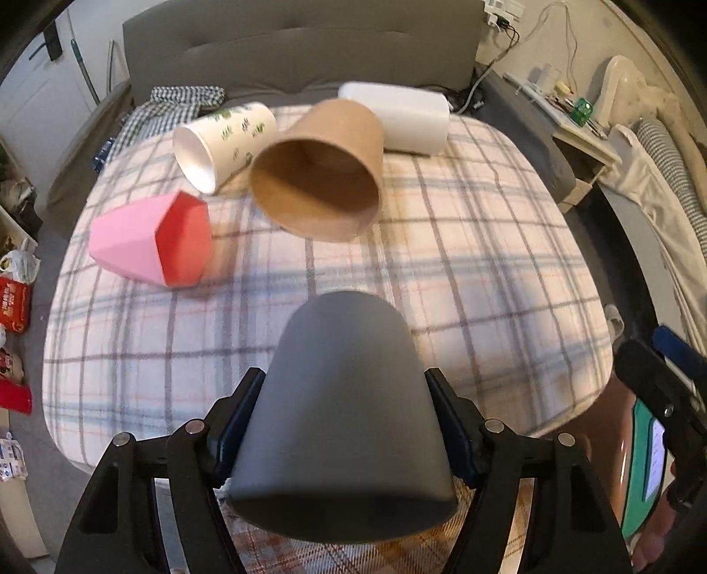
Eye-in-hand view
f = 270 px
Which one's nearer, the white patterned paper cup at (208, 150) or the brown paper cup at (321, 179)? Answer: white patterned paper cup
